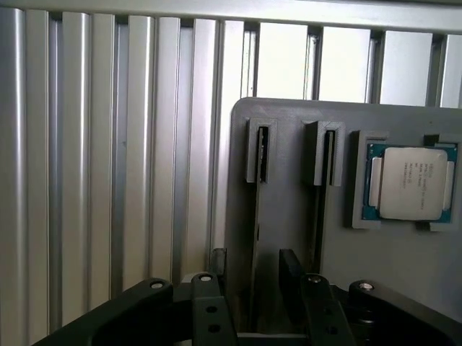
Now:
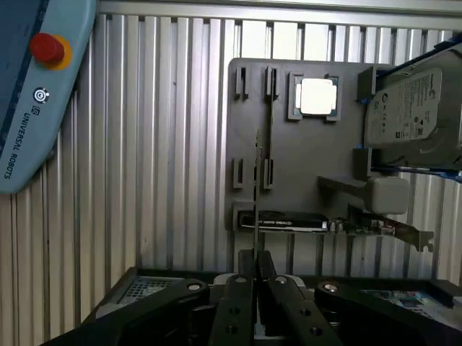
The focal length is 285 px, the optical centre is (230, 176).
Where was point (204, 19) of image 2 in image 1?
[183, 18]
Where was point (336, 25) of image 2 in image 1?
[448, 34]
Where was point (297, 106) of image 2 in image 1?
[372, 202]
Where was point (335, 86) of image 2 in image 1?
[451, 163]
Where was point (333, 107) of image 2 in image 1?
[446, 206]
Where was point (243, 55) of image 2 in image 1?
[261, 91]
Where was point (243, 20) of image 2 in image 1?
[262, 22]
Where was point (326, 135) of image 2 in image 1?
[422, 254]
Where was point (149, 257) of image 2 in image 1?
out of view
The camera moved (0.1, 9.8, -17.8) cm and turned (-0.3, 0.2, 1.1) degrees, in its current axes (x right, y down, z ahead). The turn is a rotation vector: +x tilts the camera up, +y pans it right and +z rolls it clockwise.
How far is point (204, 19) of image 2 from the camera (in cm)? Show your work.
Same point in image 1: (183, 18)
Lens distortion: small
With the camera's turn undone = (183, 18) rotated by (0.3, -0.2, -1.1) degrees = (179, 17)
Shift in x = 179 - 204 = -25 px
Pixels from centre = 179 - 230 = -51 px
Depth = (focal length × move right - pixels from centre × move ahead) / shift = (285 × 0.1 - (-51) × (-17.8)) / (-25) = (28.5 - 907.8) / (-25) = -879.3 / (-25) = 35.2 cm
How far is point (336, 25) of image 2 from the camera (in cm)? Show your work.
Same point in image 1: (448, 34)
Lens distortion: small
With the camera's turn undone = (448, 34) rotated by (0.3, -0.2, -1.1) degrees = (444, 28)
Shift in x = 444 - 336 = 108 px
Pixels from centre = 444 - 230 = 214 px
Depth = (focal length × move right - pixels from centre × move ahead) / shift = (285 × 0.1 - 214 × (-17.8)) / 108 = (28.5 - (-3809.2)) / 108 = 3837.7 / 108 = 35.5 cm
